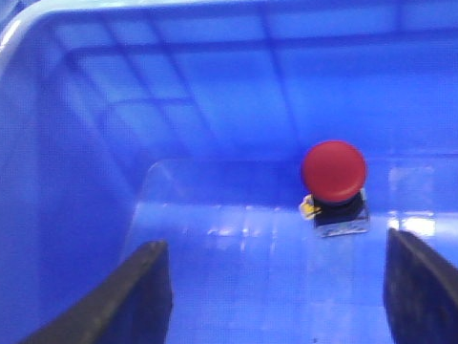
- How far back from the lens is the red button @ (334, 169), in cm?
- 26.2 cm
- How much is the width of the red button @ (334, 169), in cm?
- 3.6 cm
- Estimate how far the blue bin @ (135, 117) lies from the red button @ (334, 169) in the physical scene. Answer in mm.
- 153 mm
